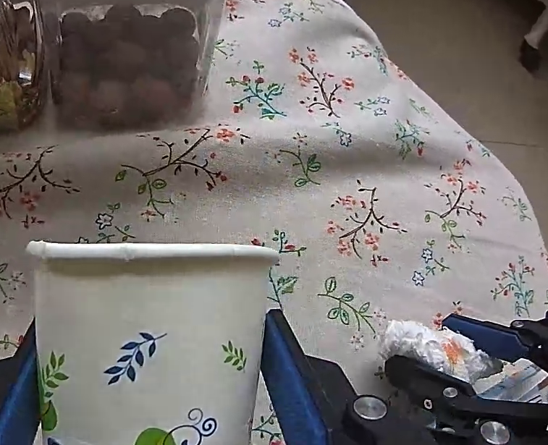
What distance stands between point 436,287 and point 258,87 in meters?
0.172

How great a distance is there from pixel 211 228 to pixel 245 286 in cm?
15.4

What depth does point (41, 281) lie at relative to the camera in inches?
2.95

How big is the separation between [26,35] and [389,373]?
0.820 ft

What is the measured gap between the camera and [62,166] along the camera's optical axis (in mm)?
212

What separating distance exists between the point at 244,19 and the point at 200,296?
0.912ft

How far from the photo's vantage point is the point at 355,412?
3.08 inches

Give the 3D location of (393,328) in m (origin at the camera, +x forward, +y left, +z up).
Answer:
(0.215, -0.062, -0.052)

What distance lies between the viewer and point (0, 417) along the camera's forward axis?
6.4cm

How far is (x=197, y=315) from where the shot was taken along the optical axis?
0.081m

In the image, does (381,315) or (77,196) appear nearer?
(77,196)

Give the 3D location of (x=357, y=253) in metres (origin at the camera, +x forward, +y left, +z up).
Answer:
(0.263, -0.050, -0.018)

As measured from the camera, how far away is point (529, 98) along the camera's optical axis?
0.879 m

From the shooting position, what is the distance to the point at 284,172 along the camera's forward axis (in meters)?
0.262

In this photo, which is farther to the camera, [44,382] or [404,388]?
[404,388]

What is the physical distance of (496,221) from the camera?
1.024 feet

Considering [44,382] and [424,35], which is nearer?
[44,382]

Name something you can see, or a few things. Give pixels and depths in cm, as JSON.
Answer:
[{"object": "floral tablecloth", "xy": [313, 169], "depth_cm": 27.2}, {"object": "white paper cup", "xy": [147, 386], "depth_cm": 7.6}]
